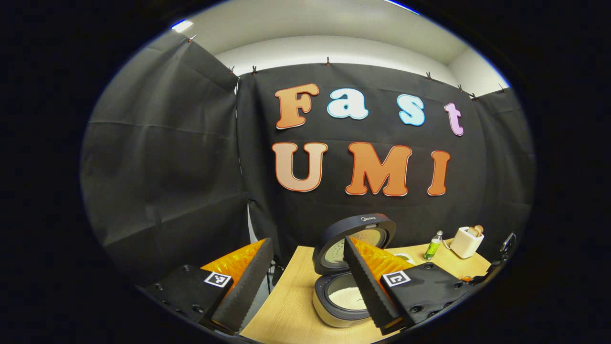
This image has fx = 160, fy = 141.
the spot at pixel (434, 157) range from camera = 66 centimetres.
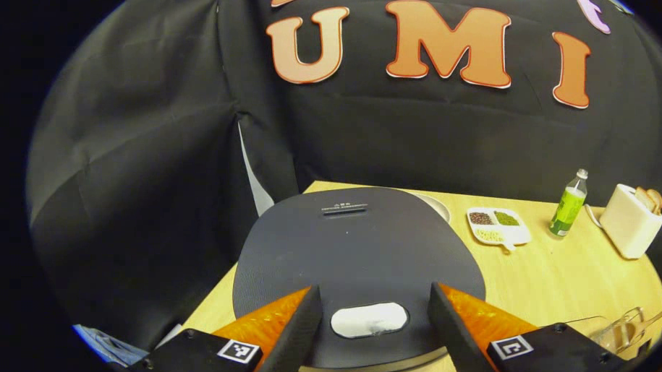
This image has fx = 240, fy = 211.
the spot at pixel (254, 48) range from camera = 73 centimetres.
